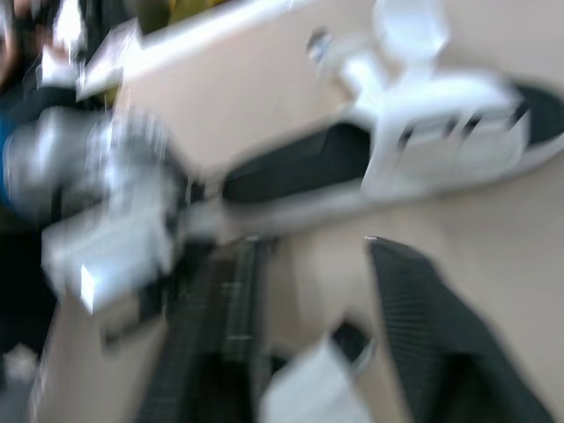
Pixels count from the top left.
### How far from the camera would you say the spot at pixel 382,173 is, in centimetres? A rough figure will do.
22 centimetres.

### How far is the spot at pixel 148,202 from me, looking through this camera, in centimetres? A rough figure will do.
15 centimetres.

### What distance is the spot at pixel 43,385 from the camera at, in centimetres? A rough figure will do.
26 centimetres.

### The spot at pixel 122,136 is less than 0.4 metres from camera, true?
Yes.

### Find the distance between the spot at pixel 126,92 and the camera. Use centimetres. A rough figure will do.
56 centimetres.

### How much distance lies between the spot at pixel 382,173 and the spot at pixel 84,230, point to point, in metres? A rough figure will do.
0.17 metres.

